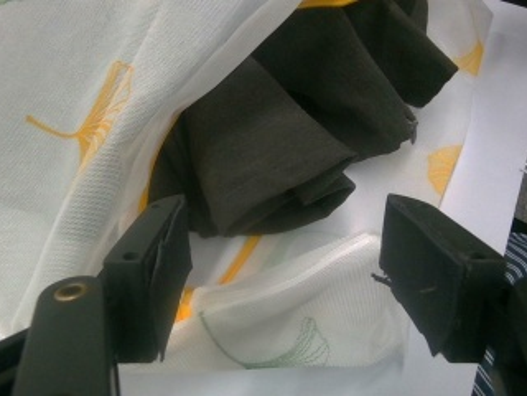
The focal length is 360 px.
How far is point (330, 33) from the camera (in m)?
0.194
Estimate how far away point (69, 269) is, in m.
0.131
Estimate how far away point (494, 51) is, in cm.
29.8
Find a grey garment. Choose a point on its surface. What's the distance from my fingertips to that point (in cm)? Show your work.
Where the fingertips would meet: at (282, 204), depth ≈ 11.2 cm
Grey garment: at (254, 160), depth ≈ 17.0 cm
Forward = object depth - fingertip depth = 17.0 - 11.2 = 5.8 cm
Right of the fingertips ≈ -0.8 cm
Down from the fingertips ≈ -2.0 cm
Distance = √(forward² + right² + down²) = √(5.8² + (-0.8)² + (-2.0)²) = 6.2 cm
